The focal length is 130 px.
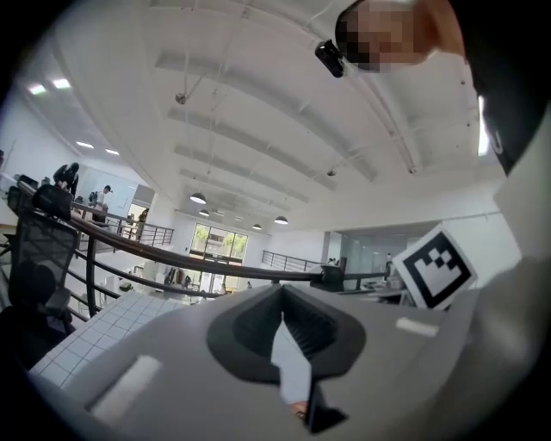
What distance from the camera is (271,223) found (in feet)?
22.71

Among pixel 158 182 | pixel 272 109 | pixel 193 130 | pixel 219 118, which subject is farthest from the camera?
pixel 158 182

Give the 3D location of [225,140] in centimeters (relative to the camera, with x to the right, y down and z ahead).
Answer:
(-145.6, -219.7, 313.5)

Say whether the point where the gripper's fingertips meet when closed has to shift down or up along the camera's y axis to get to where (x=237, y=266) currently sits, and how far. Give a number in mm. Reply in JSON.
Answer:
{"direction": "down", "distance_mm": 270}

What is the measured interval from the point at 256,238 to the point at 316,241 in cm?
302.5

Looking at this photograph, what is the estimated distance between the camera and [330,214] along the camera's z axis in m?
4.63

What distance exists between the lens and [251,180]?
4.66m

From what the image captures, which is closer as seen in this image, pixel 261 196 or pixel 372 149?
pixel 372 149

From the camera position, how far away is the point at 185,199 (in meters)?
5.68

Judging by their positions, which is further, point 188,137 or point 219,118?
point 188,137

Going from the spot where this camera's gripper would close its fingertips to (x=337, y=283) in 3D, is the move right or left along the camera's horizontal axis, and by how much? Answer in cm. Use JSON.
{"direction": "right", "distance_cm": 55.0}

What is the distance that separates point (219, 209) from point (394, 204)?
708.9cm

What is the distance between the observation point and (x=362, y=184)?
380.1cm

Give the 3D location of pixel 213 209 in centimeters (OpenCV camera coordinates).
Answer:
(-317.2, -50.1, 607.1)

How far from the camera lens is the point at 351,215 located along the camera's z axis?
3957 mm

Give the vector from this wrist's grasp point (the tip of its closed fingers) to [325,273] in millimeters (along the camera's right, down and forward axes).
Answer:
(388, 397, 895)

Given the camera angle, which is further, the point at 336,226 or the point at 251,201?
the point at 251,201

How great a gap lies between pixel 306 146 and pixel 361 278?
3.06m

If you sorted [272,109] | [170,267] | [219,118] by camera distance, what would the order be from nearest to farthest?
[272,109] → [219,118] → [170,267]

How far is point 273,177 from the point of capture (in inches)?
181.13

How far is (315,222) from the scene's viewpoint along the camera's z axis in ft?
16.60

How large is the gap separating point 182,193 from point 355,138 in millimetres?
7347

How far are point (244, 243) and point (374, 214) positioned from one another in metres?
5.73

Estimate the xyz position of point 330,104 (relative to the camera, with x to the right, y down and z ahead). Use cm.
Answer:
(92.2, -202.6, 173.9)

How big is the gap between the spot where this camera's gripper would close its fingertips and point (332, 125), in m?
3.03

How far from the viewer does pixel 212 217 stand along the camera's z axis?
239.56 inches

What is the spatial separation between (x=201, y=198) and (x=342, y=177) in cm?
436.7
